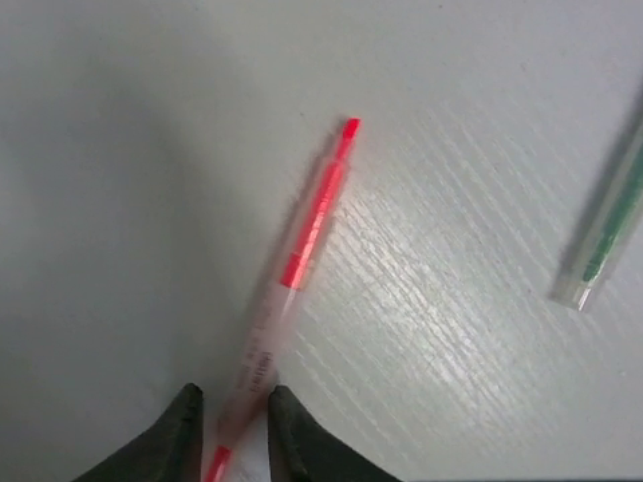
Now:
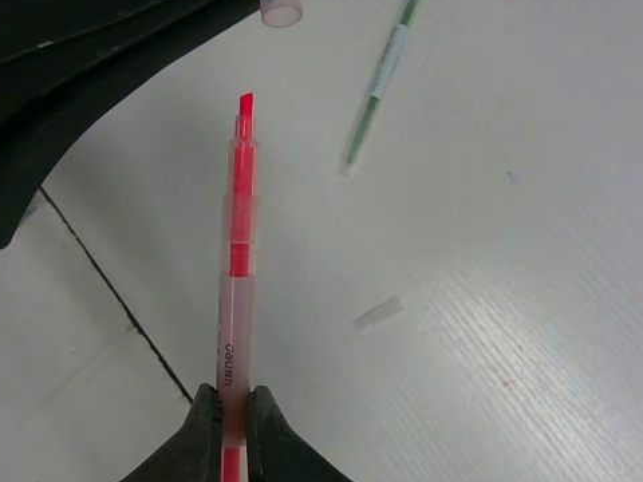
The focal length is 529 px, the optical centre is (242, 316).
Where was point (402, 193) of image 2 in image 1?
out of view
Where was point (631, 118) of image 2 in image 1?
out of view
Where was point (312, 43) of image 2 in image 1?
out of view
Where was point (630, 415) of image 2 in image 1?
out of view
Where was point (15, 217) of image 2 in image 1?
moved
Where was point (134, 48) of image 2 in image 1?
moved
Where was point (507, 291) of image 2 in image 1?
out of view
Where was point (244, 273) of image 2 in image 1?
moved
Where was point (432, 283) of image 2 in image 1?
out of view
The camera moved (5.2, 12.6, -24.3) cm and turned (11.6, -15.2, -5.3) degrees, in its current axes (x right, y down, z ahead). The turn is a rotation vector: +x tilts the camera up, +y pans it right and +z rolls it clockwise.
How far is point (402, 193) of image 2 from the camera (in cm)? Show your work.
Match in image 1: out of view, so can't triangulate
Estimated depth: about 34.5 cm
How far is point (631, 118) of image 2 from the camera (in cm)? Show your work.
Match in image 1: out of view, so can't triangulate
Estimated depth: about 30.7 cm
